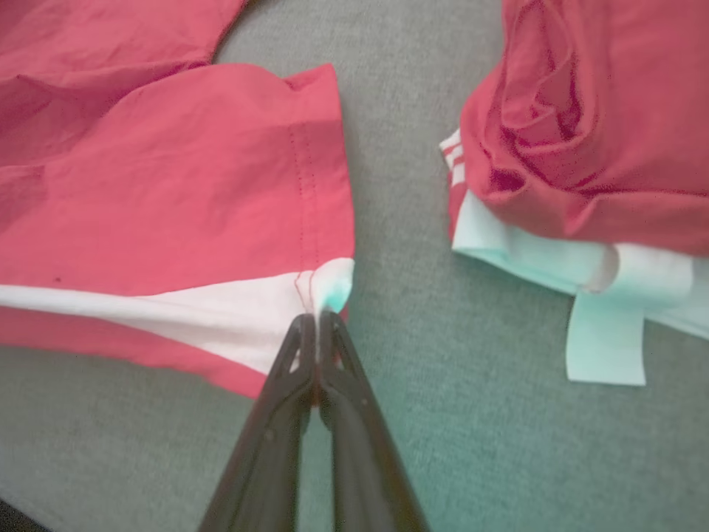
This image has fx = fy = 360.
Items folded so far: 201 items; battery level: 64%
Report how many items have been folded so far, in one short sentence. So far, 201 items have been folded.
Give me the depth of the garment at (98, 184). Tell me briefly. It's 16.6 centimeters away.
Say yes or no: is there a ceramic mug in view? No, no mug is visible.
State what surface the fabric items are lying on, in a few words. a grey-green surface
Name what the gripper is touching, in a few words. the corner of a red and white cloth
